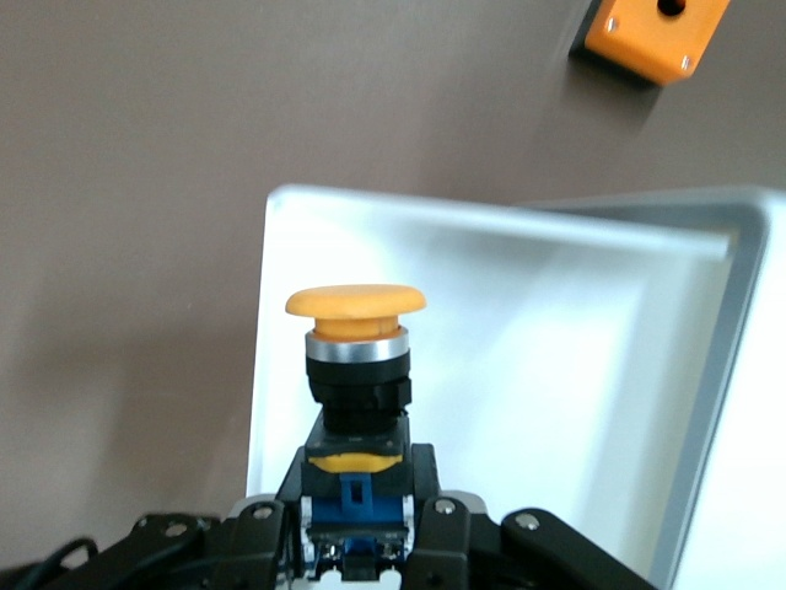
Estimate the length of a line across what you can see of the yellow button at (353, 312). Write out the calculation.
Actual span ≈ 3.3 cm
Edges: (296, 315), (417, 310)
Span in the image = √((417 - 296)² + (315 - 310)²) = 121 px
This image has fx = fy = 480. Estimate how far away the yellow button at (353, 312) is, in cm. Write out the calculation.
Depth = focal length · actual span / span in the image = 480 · 3.3 / 121 = 13.1 cm
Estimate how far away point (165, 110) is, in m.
0.394
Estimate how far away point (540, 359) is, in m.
0.237
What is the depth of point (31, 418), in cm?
44.4
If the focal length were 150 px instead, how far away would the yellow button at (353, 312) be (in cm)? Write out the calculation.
Depth = focal length · actual span / span in the image = 150 · 3.3 / 121 = 4.1 cm
